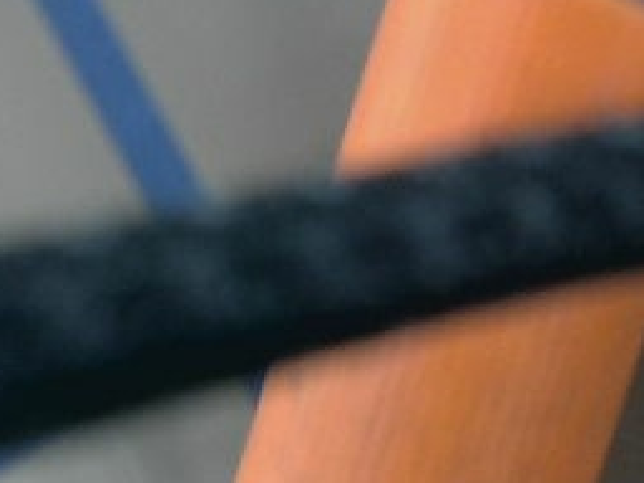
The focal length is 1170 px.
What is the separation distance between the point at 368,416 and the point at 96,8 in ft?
0.307

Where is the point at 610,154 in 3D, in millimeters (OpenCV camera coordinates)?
(38, -11, 149)

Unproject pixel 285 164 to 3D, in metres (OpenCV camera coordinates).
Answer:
(-0.006, -0.013, 0.194)

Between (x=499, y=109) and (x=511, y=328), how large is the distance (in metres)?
0.028

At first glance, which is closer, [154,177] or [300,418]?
[300,418]

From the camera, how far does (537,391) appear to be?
149mm

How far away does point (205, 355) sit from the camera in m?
0.159

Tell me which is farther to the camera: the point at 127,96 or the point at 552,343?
the point at 127,96

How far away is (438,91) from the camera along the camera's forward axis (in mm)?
148

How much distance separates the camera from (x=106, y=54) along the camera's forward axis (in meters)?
0.203

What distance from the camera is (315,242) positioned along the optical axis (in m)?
0.156

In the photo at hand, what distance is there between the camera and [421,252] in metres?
0.151

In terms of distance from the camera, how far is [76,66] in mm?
205

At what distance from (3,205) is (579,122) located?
10.7cm

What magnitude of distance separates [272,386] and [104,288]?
0.026 metres

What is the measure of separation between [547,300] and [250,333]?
0.039m

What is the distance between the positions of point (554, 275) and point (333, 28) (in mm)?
64

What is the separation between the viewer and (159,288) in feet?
0.522

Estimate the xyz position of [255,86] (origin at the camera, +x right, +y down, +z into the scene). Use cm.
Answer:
(-1.1, -2.6, 19.5)

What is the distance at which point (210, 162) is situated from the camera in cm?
19.7
